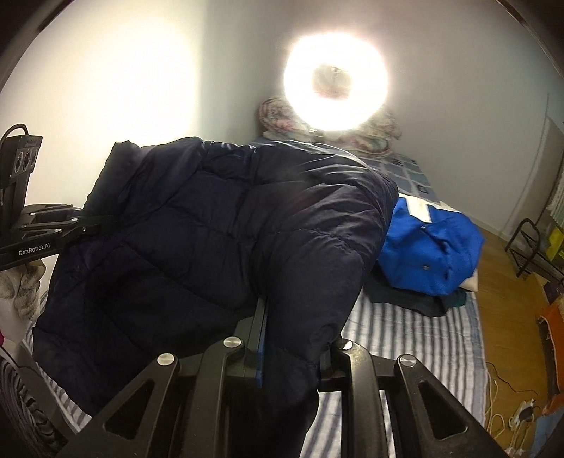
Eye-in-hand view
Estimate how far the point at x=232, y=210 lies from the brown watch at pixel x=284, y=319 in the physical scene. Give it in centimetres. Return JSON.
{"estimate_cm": null}
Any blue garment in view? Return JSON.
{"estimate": true}
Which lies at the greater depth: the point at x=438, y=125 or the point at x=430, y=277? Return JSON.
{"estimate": "point at x=438, y=125"}
